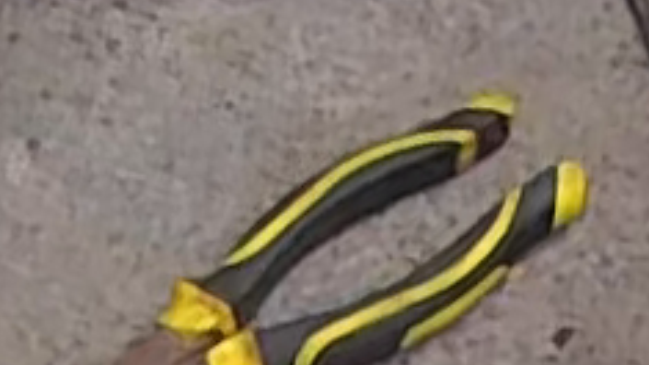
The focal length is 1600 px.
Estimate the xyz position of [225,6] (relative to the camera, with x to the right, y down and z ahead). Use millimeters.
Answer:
(-34, -59, 539)

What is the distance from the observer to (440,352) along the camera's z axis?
1.542 ft

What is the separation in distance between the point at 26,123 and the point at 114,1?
0.06 m

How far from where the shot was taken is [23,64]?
0.52 metres

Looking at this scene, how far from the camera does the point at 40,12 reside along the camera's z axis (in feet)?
1.74

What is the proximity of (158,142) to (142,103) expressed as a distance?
16 mm

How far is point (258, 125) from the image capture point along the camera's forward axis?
51.5 centimetres

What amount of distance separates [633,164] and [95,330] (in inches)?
6.91

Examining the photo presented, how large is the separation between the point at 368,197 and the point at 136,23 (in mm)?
104

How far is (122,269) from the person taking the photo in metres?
0.48

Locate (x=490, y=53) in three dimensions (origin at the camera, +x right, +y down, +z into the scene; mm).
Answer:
(54, -42, 532)

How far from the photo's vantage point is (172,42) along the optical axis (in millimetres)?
530

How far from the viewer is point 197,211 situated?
1.627 feet

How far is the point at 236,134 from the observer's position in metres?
0.51

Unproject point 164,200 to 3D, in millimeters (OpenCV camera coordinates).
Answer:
(-50, 6, 497)

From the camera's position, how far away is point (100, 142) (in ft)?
1.66

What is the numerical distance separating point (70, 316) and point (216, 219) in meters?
0.06

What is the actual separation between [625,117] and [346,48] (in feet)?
0.30
